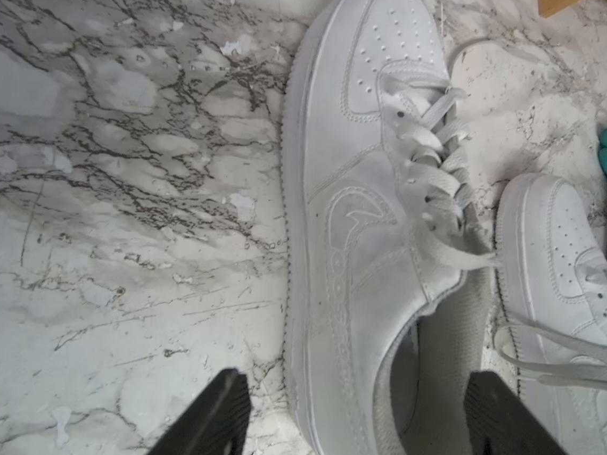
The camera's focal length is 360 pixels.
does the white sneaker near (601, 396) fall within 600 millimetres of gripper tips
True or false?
true

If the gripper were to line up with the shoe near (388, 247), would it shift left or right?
Right, I think.

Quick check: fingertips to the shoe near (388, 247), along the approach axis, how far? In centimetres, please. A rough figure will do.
About 7 centimetres.

